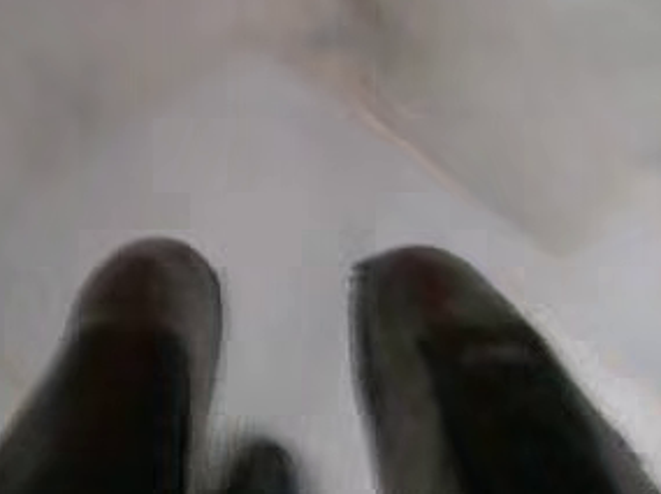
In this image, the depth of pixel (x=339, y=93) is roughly 65cm.
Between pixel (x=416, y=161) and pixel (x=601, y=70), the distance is 14cm.
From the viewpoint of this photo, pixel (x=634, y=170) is 65cm away.
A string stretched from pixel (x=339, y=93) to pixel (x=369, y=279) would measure 56cm.
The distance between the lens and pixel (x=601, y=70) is 66cm.
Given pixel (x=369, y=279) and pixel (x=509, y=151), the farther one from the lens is pixel (x=509, y=151).
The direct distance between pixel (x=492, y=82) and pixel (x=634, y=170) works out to 11cm.
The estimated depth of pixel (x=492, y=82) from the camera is 65cm.
